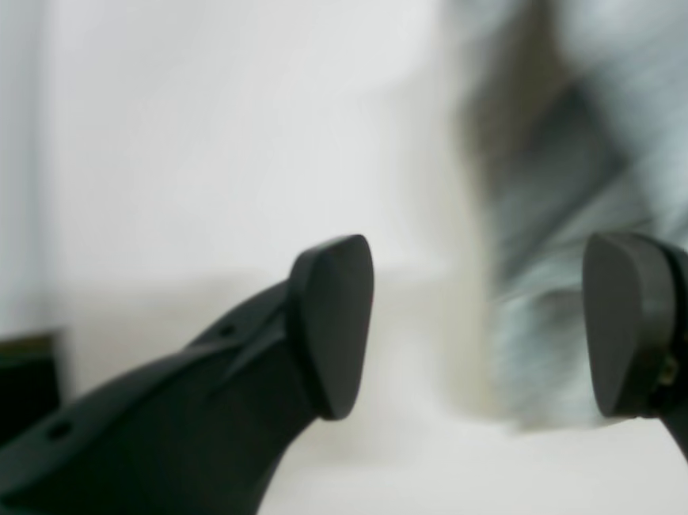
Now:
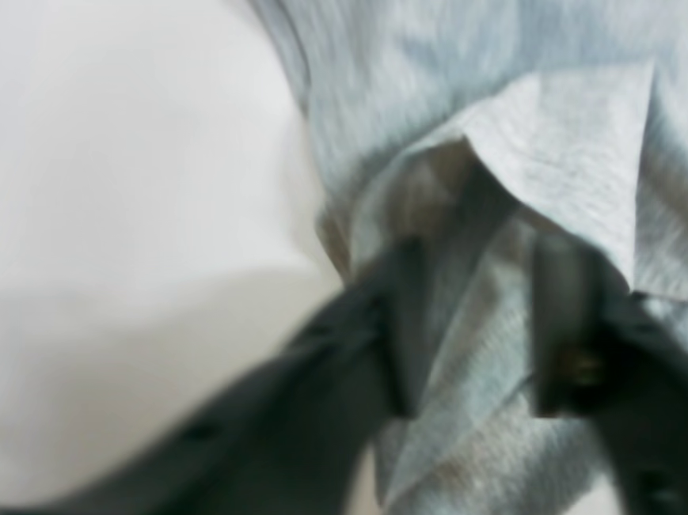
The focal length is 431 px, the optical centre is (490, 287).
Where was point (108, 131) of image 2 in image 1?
[257, 50]
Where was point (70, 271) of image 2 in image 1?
[223, 177]
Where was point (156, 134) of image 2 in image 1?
[300, 49]
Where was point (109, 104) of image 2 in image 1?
[259, 25]
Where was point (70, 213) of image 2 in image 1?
[224, 125]
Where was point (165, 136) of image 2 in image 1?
[307, 51]
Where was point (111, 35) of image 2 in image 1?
out of view
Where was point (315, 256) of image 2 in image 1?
[439, 158]
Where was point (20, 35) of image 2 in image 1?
out of view
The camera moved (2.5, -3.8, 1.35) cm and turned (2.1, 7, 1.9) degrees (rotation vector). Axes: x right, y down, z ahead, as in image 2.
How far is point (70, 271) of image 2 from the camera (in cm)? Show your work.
Match in image 1: (223, 177)
Lens distortion: too large to triangulate
Estimated depth: about 19.7 cm
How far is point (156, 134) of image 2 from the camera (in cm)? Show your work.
Match in image 1: (300, 49)
Lens distortion: small
Without the rotation = (300, 49) rotated by (-2.1, -7, -1.9) degrees = (230, 62)
Shift in x = 230 - 156 = 74 px
Pixels from centre = 230 - 490 = -260 px
Depth = (focal length * move right - pixels from centre * move ahead) / shift = (431 * 2.5 - (-260) * 1.35) / 74 = (1077.5 - (-351)) / 74 = 1428.5 / 74 = 19.3 cm
